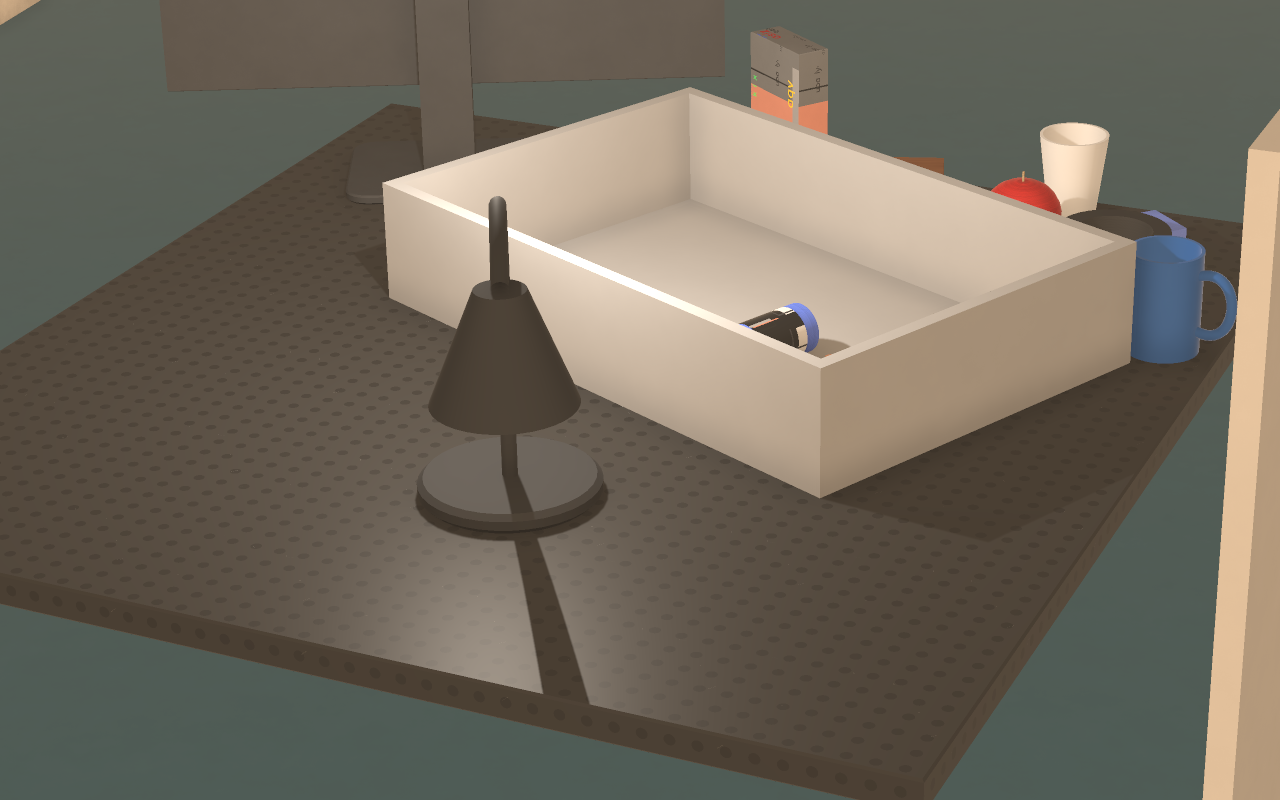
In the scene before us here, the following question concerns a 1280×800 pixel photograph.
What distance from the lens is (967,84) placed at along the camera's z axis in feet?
20.59

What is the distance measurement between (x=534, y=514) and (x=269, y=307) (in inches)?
21.88

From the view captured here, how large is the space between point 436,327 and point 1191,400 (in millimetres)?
714

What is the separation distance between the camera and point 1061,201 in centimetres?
307.1

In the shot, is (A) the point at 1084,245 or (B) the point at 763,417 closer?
(B) the point at 763,417

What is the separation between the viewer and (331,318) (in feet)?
9.46

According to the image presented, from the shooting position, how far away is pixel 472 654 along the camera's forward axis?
2.29 meters

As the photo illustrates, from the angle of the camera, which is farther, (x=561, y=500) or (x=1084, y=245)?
(x=1084, y=245)

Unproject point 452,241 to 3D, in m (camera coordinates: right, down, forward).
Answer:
(-0.177, -0.149, 2.816)

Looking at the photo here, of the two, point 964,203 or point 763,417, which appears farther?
point 964,203

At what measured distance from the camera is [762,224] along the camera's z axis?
307.0 cm

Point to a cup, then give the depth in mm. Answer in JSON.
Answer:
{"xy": [1074, 164], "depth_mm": 3044}

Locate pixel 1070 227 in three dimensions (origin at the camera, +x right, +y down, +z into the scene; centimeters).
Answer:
(39.5, -15.8, 274.1)

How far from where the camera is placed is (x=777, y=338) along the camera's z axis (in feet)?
8.94

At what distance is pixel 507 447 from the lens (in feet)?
8.23

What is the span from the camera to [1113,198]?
18.584 feet

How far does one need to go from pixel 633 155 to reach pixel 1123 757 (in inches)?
48.83

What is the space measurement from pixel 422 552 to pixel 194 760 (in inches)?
61.21
